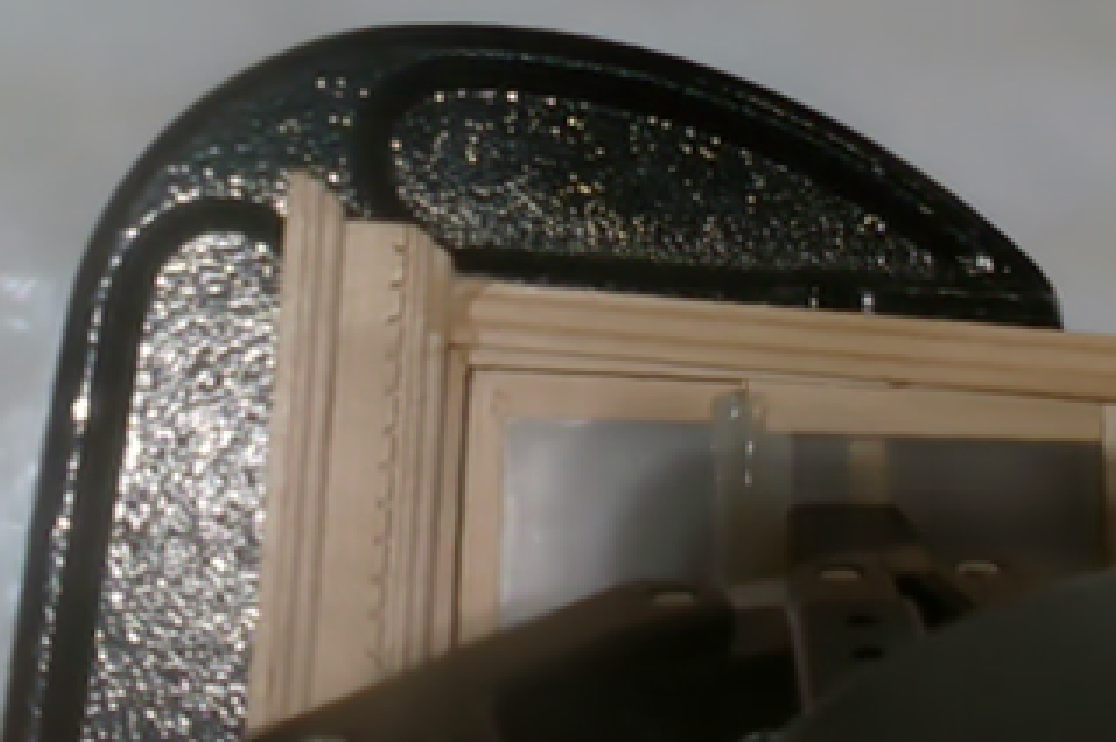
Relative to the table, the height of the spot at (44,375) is 0.0 cm.
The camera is 23.6 cm above the table.
